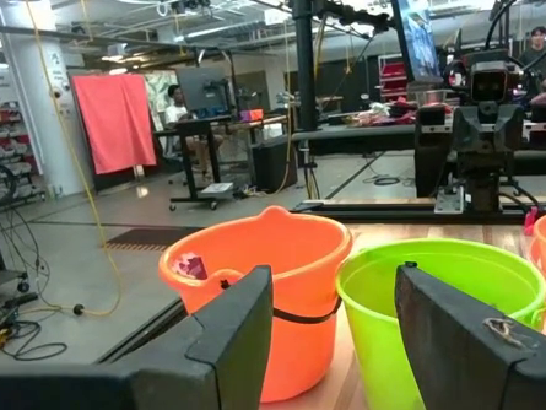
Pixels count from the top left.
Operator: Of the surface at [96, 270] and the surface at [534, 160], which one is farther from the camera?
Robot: the surface at [96, 270]
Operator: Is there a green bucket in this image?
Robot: yes
